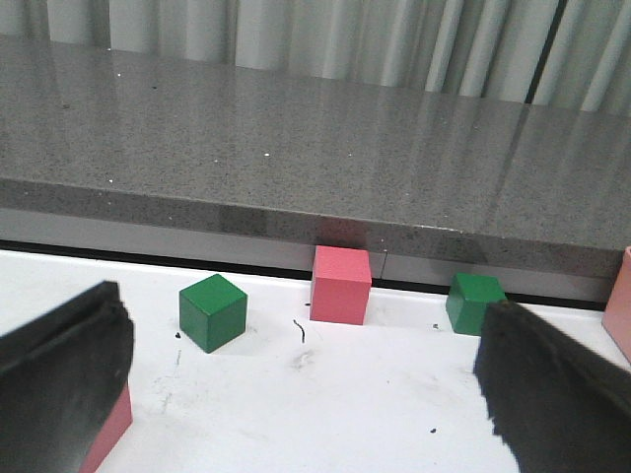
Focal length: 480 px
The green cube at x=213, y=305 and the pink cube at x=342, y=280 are 13cm apart.
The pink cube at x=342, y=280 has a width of 6cm.
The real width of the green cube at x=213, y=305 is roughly 7cm.
